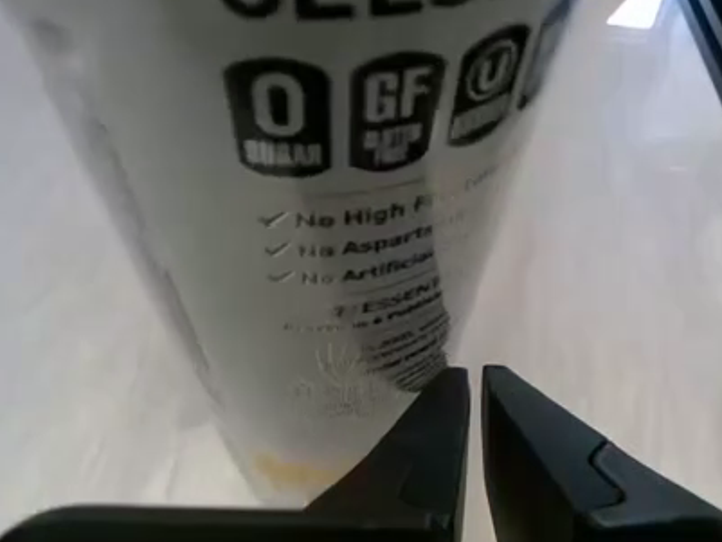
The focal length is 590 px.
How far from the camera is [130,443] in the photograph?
0.17 m

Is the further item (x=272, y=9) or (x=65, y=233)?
(x=65, y=233)

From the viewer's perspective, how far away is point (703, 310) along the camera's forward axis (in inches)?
7.62

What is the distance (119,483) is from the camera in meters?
0.17

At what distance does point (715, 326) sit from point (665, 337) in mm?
19

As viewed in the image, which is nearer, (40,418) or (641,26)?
(40,418)

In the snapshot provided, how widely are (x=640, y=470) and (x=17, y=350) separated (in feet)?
0.63

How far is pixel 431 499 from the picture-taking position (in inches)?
2.32

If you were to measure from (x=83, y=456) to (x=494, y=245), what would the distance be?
0.15 metres

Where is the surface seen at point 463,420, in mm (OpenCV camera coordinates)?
(14, 21, 79)

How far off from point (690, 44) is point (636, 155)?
10.0cm

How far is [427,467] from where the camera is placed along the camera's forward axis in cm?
6.6

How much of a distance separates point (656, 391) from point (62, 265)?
20.6 cm

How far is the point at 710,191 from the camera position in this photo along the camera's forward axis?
228 mm

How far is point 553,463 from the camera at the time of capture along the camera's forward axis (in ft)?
0.21

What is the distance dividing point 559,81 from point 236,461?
22.2 cm

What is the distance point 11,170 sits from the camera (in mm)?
245

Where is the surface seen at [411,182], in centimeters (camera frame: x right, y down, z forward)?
(0.6, -1.0, 6.8)

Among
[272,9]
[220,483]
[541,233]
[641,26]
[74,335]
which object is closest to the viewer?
[272,9]

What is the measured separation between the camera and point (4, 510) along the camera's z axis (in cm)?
16.2

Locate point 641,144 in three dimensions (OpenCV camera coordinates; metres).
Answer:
(0.122, -0.055, 0.246)

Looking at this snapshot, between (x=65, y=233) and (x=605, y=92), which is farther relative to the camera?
(x=605, y=92)

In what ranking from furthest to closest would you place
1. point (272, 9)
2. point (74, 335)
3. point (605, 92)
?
point (605, 92), point (74, 335), point (272, 9)
